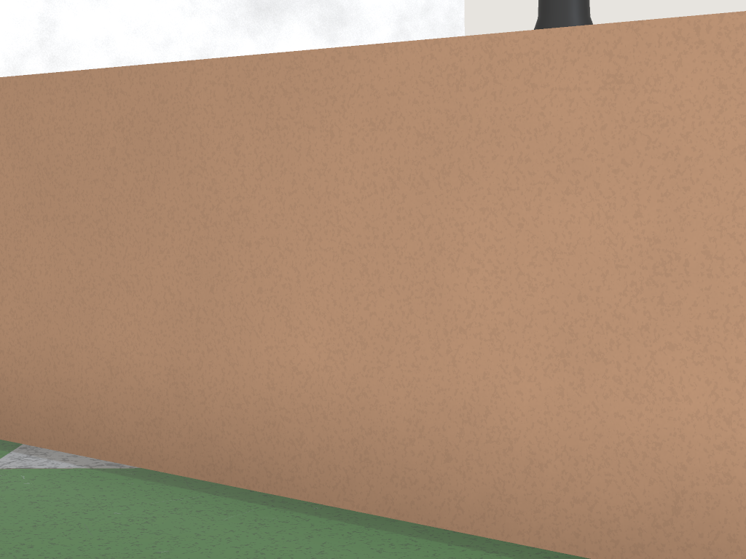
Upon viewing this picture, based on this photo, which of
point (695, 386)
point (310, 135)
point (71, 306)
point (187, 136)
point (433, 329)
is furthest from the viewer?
point (71, 306)

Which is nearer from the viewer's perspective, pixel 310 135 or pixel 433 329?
pixel 433 329

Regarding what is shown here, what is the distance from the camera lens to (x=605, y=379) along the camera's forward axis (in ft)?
1.226

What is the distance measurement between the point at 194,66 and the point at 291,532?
14.0cm

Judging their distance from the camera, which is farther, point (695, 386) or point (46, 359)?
point (46, 359)

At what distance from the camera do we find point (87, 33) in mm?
1197

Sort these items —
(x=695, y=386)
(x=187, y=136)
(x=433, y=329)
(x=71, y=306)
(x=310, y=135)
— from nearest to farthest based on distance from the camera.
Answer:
(x=695, y=386), (x=433, y=329), (x=310, y=135), (x=187, y=136), (x=71, y=306)

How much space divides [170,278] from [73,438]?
74 mm

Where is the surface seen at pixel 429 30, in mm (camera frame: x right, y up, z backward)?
(44, 195, -1312)

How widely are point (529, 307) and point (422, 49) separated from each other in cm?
7.0

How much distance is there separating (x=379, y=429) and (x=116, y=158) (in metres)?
0.132

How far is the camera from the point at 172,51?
4.016 feet

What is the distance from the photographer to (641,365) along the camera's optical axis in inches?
14.42

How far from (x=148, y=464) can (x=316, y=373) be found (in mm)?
83

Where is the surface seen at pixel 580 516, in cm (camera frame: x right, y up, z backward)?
(4.7, -5.4, -38.1)

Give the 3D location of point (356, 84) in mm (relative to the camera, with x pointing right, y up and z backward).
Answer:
(-4, 50, -426)

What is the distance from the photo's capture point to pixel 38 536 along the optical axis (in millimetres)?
412

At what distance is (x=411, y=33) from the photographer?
1305 mm

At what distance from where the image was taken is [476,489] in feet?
1.325

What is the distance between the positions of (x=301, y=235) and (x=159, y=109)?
71mm

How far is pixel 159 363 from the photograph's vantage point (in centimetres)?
49.3

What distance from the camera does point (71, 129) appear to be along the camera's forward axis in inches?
20.42

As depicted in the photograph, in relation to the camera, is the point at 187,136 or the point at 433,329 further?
the point at 187,136
